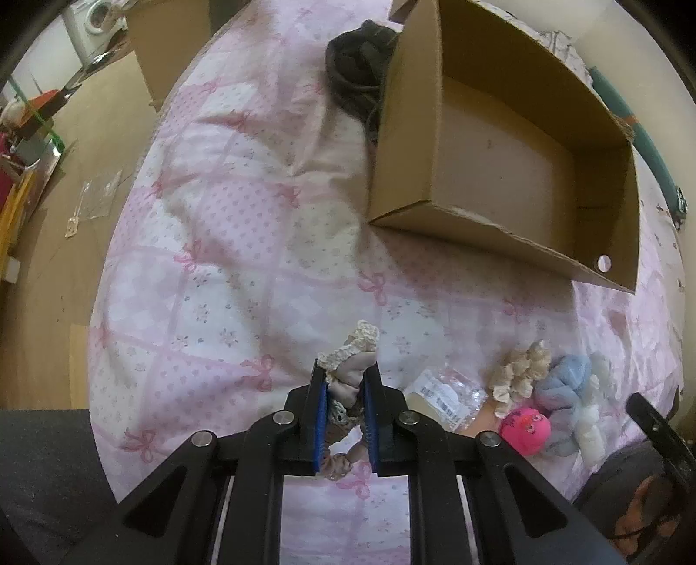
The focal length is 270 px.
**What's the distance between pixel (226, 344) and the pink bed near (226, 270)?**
~4.6 cm

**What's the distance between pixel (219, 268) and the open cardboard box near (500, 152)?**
~27.1 cm

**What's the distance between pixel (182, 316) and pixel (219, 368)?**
~4.1 cm

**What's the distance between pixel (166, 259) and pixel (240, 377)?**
~9.5 cm

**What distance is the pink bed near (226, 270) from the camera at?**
~15.5 cm

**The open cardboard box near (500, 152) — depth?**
~20.7 cm

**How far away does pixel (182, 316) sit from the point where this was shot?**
~14.5 cm

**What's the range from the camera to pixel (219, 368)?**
~14.0 cm

